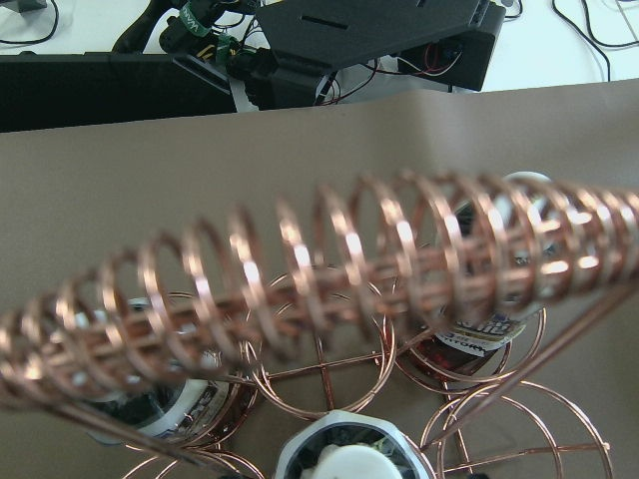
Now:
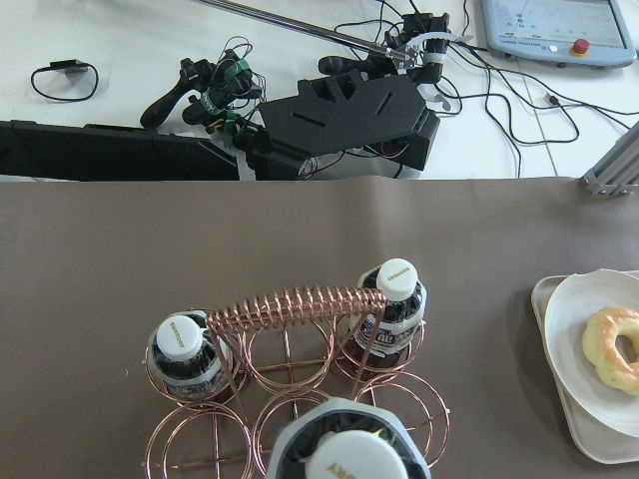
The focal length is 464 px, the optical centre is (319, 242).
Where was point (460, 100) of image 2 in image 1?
[519, 1]
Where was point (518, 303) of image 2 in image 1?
out of view
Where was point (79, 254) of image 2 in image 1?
[24, 227]
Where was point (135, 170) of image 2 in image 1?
[98, 112]
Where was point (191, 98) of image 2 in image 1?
[169, 19]
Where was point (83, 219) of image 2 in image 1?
[28, 179]
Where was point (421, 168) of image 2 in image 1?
[478, 88]
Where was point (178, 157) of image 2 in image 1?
[150, 86]
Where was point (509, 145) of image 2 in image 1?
[590, 50]
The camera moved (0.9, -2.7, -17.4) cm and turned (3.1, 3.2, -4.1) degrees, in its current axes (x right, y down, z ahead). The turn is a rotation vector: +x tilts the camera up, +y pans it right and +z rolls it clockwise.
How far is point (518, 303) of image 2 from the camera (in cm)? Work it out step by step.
Same point in image 1: out of view, so can't triangulate
Estimated depth ≈ 58.5 cm
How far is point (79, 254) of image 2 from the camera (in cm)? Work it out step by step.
Same point in image 1: (24, 227)
Lens distortion: small
With the camera's turn undone = (24, 227) rotated by (-3.1, -3.2, 4.1) degrees = (-12, 229)
Disparity in x = -12 - 79 = -91 px
Pixels from centre = -12 - 319 = -331 px
Depth = (focal length · move right - pixels from centre · move ahead) / disparity = (464 · 0.9 - (-331) · (-17.4)) / (-91) = (417.6 - 5759.4) / (-91) = -5341.8 / (-91) = 58.7 cm
